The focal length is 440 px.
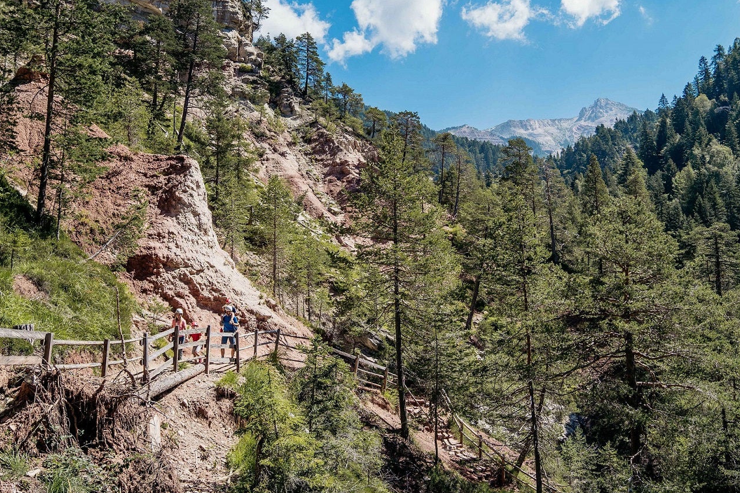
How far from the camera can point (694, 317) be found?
47.0ft

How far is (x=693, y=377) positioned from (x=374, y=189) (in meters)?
13.3

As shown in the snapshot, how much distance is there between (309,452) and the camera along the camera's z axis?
27.3 ft

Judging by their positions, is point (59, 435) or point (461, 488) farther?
point (461, 488)

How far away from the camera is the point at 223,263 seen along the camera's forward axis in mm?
19989

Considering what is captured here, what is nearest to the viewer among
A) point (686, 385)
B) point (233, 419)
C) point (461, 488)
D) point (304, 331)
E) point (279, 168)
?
point (233, 419)

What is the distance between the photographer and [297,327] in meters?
22.0

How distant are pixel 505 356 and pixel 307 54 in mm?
63643

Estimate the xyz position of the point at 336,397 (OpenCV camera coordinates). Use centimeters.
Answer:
(-78, 356, 1067)

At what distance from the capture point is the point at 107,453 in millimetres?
6565

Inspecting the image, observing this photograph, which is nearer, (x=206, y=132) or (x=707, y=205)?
(x=206, y=132)

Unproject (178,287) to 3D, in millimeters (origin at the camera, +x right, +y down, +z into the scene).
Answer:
(-7306, 1566, 17438)

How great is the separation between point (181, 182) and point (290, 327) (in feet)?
26.3

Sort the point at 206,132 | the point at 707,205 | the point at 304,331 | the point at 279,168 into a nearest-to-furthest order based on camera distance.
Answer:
the point at 304,331, the point at 206,132, the point at 279,168, the point at 707,205

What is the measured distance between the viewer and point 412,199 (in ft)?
60.5

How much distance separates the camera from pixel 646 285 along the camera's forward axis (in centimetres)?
1462

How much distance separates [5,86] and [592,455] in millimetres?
26944

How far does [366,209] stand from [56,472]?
14.4 meters

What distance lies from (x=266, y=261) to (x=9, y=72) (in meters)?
19.2

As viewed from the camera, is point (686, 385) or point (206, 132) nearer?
point (686, 385)

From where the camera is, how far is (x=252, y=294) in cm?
2025

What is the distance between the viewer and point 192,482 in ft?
27.2

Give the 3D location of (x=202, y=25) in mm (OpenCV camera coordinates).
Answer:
(-13223, -17594, 35314)
